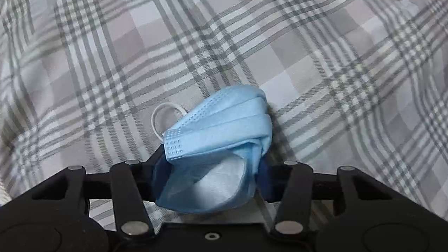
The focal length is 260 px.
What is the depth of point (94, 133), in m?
0.174
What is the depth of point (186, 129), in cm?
13.7
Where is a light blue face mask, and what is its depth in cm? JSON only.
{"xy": [215, 148], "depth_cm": 13.0}
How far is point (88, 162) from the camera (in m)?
0.165
